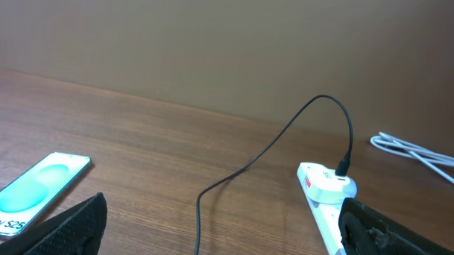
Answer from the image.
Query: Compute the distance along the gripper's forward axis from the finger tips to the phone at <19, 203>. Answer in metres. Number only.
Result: 0.145
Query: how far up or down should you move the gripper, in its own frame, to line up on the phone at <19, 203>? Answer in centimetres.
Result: down 13.7
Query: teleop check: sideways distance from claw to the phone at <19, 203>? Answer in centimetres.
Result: left 24.4
